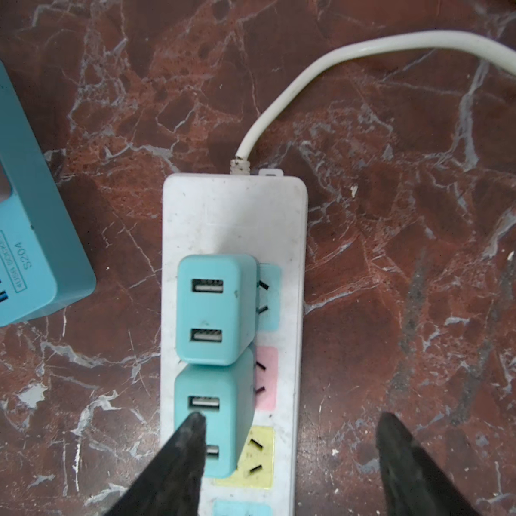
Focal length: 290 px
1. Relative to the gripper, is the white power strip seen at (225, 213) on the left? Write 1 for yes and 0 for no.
1
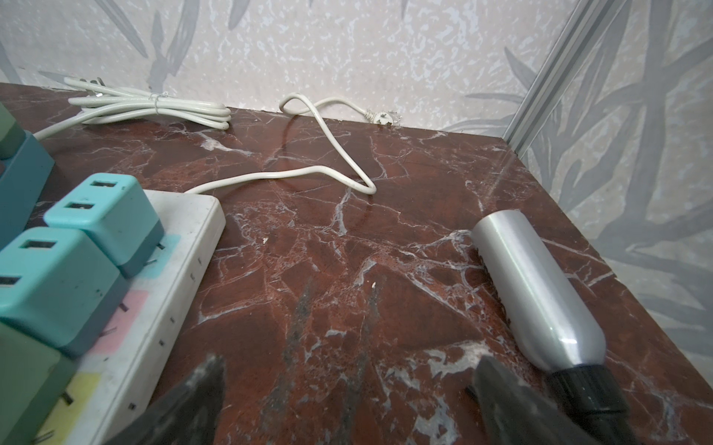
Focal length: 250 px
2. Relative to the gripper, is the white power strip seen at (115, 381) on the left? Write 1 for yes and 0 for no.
1
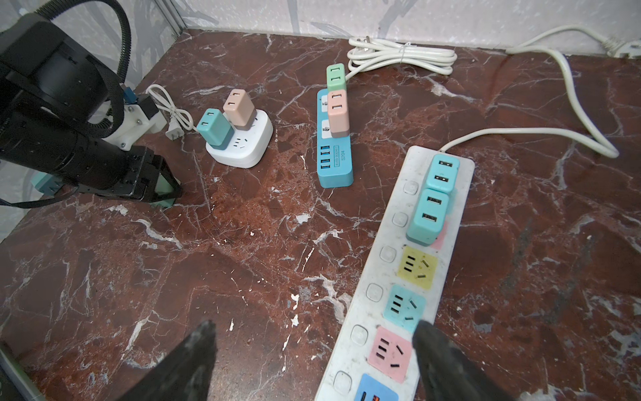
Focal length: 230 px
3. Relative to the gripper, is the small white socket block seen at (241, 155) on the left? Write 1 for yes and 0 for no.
1
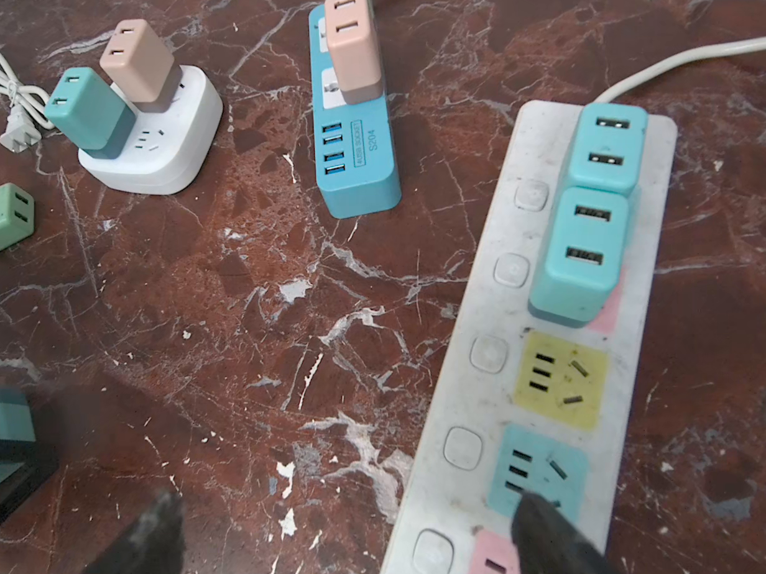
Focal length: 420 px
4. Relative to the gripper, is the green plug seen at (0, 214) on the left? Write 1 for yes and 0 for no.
1
